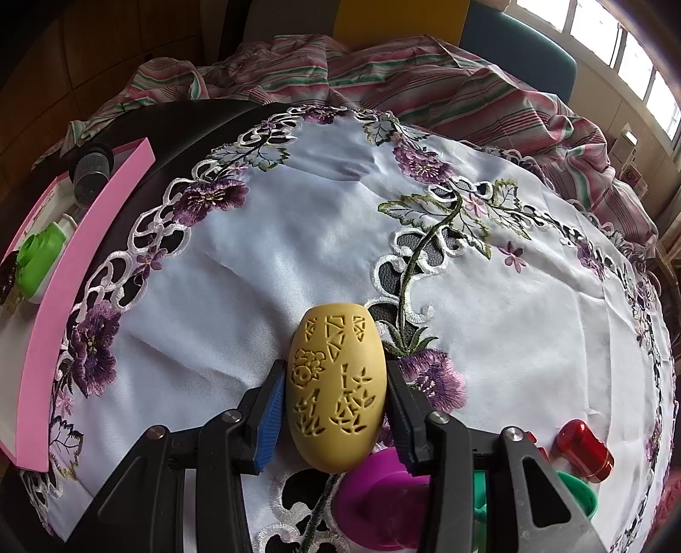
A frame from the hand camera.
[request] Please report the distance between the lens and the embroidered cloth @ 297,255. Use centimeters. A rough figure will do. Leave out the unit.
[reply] 15
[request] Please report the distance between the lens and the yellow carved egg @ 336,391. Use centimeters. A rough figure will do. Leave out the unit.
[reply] 9
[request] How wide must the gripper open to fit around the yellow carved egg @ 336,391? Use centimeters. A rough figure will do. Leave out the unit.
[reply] 4
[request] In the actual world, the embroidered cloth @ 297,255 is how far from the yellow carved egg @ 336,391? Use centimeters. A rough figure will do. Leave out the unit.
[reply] 9
